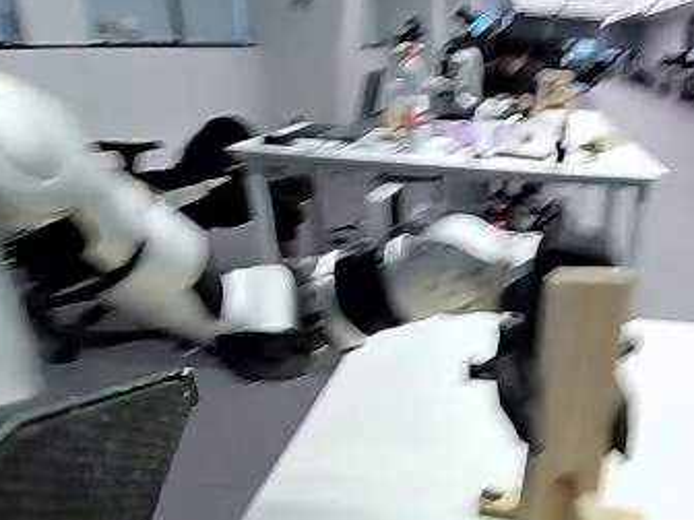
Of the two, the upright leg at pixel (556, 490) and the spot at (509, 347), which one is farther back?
Farther: the spot at (509, 347)

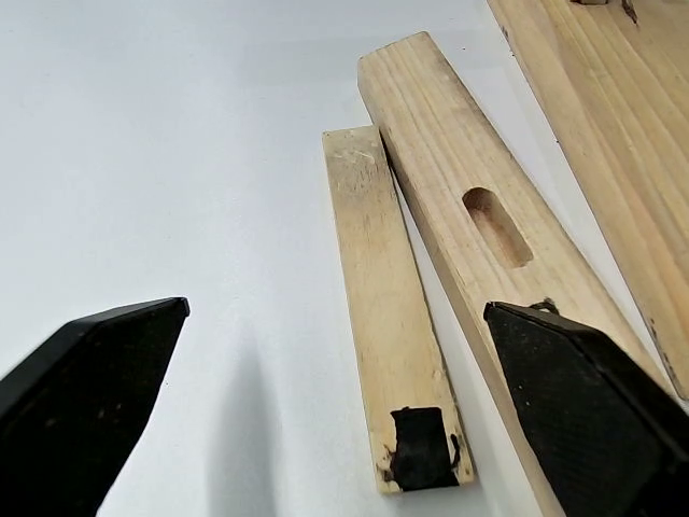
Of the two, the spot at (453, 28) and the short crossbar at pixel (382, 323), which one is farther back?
Farther: the spot at (453, 28)

